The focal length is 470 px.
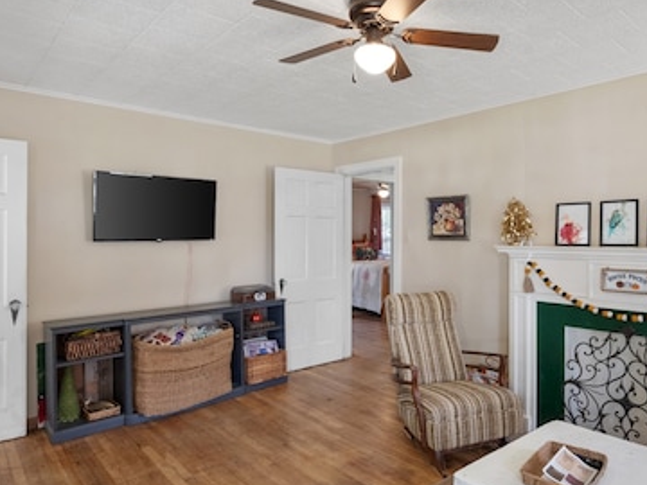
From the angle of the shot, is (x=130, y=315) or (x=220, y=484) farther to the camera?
(x=130, y=315)

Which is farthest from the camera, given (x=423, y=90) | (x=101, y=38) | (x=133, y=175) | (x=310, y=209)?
(x=310, y=209)

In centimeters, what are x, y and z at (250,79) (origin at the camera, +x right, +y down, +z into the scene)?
(-47, -111, 328)

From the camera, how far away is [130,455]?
126 inches

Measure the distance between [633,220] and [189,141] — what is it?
366cm

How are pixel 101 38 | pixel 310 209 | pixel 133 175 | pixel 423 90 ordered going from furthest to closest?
pixel 310 209 → pixel 133 175 → pixel 423 90 → pixel 101 38

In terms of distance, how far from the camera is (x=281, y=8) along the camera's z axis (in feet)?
5.70

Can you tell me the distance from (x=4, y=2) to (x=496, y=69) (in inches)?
103

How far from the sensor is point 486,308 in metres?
3.73

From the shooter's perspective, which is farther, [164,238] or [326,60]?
[164,238]

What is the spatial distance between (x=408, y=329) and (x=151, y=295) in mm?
2274

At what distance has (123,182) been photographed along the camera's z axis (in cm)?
402

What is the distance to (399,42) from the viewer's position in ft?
8.49

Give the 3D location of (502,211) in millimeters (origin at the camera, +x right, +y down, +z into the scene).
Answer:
(1442, -250, 3574)

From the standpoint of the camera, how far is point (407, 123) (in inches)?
170

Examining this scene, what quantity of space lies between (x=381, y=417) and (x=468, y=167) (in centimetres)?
216

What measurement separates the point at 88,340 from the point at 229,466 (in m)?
1.46

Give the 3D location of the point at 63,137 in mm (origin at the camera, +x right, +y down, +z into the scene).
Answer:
(-1946, -802, 3861)

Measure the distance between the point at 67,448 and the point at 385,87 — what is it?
129 inches

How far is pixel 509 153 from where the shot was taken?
11.6 ft

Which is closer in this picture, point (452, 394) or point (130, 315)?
point (452, 394)

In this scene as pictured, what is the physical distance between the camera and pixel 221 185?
4619 millimetres

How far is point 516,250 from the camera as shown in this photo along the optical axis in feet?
10.7
